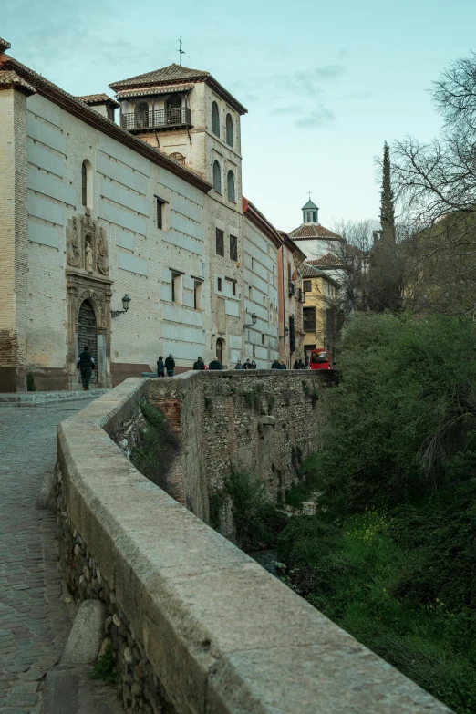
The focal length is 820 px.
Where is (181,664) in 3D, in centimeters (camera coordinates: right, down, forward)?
(-18, 96, 255)

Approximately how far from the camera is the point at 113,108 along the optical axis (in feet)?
109

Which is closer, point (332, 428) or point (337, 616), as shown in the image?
point (337, 616)

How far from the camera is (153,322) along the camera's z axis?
104 feet

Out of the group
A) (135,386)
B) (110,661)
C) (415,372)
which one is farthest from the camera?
(415,372)

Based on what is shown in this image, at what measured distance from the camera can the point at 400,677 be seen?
82.7 inches

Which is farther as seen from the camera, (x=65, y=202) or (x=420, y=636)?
(x=65, y=202)

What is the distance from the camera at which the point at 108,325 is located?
2833 cm

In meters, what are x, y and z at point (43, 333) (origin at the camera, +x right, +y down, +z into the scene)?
(-5.78, -0.70, 24.38)

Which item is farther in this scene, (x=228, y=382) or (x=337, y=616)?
(x=228, y=382)

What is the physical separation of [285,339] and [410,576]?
36.9 m

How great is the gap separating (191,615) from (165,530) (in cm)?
104

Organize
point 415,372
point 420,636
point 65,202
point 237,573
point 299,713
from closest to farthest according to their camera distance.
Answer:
1. point 299,713
2. point 237,573
3. point 420,636
4. point 415,372
5. point 65,202

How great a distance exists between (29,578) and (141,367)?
25252 mm

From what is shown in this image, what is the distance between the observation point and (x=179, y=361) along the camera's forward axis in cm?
3350

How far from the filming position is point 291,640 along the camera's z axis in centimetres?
235

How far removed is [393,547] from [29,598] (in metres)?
15.0

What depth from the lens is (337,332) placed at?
145 ft

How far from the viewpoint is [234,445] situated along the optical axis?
2106 cm

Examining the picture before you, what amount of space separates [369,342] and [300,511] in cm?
675

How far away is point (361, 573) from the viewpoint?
18.0m

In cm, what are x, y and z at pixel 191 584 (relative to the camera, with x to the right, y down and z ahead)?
(-16, 79, 283)

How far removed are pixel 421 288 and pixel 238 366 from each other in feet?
63.2
